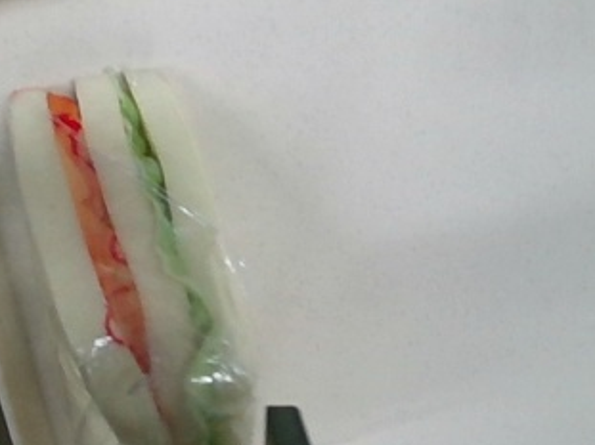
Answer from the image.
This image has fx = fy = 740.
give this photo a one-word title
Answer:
sandwich
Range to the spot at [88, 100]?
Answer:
Approx. 8.2 inches
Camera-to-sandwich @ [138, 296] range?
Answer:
Approx. 7.0 inches
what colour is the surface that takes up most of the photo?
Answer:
white or off-white
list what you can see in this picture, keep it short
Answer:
a sandwich in clear wrap, a pale surface, a dark tip at the bottom edge
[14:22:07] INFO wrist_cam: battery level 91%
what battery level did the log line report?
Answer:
the log reported a battery level of 91%.
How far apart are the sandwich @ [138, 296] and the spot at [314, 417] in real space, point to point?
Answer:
Approx. 4.6 inches
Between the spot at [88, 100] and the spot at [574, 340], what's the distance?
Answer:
Approx. 7.7 inches
